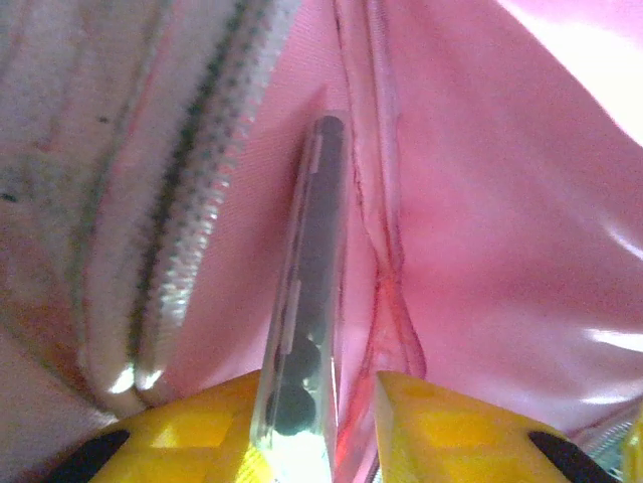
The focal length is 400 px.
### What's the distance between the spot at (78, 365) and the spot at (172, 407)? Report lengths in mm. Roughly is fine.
18 mm or so.

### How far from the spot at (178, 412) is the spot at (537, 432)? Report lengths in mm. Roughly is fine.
Best guess: 61 mm.

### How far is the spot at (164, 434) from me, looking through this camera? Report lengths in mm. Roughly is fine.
It's roughly 64 mm from the lens.

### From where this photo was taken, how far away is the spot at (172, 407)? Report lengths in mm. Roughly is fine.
Around 72 mm.

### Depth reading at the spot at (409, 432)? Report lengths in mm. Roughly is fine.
Depth: 64 mm.

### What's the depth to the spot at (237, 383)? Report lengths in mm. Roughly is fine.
Roughly 81 mm.

